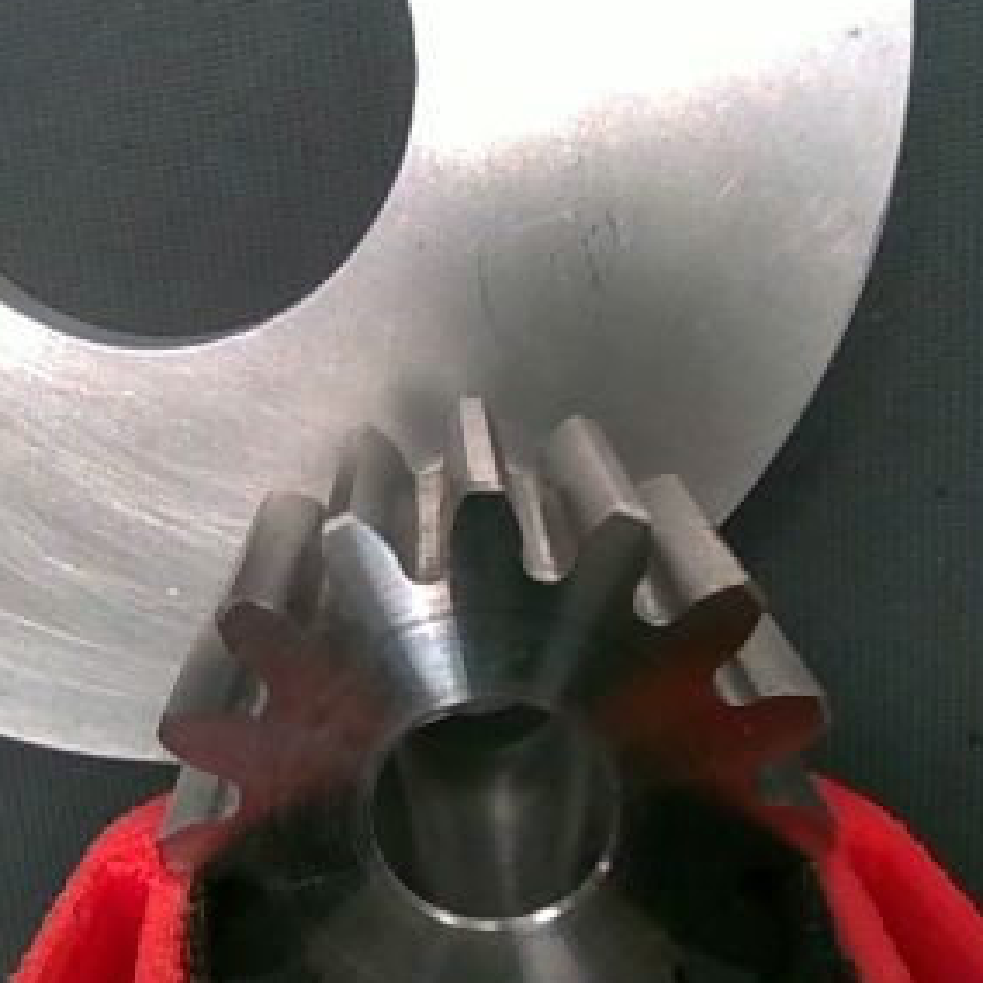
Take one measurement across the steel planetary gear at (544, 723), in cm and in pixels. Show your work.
Real size ≈ 3.5 cm
Edges: (283, 912), (746, 578)
Size in pixels = √((746 − 283)² + (912 − 578)²) = 571 px
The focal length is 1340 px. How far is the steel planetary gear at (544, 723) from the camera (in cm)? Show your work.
Depth = focal length × real size ÷ size in pixels = 1340 × 3.5 ÷ 571 = 8.2 cm
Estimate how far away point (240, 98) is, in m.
0.122
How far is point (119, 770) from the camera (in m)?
0.140
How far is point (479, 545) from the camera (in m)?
0.078
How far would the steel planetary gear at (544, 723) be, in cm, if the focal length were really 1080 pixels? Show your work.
Depth = focal length × real size ÷ size in pixels = 1080 × 3.5 ÷ 571 = 6.6 cm
